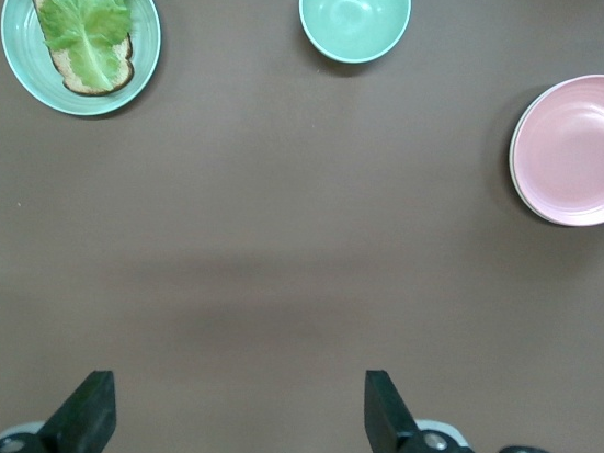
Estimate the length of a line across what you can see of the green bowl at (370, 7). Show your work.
Actual size ≈ 13.6 cm
Opposite edges: (299, 7), (410, 7)
Apparent size = 410 − 299 = 111 px
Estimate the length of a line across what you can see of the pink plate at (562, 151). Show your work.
Actual size ≈ 18.9 cm
Opposite edges: (562, 82), (562, 224)
Apparent size = 224 − 82 = 142 px
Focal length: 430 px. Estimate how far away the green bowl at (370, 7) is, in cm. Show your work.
Depth = focal length × actual size / apparent size = 430 × 13.6 / 111 = 52.7 cm
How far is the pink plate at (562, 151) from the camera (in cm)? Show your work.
Depth = focal length × actual size / apparent size = 430 × 18.9 / 142 = 57.2 cm
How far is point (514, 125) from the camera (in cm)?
58.2
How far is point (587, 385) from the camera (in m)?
0.635
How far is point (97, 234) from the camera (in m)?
0.592
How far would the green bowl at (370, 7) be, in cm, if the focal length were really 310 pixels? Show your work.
Depth = focal length × actual size / apparent size = 310 × 13.6 / 111 = 38.0 cm
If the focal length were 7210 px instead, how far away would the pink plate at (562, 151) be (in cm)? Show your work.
Depth = focal length × actual size / apparent size = 7210 × 18.9 / 142 = 959.6 cm
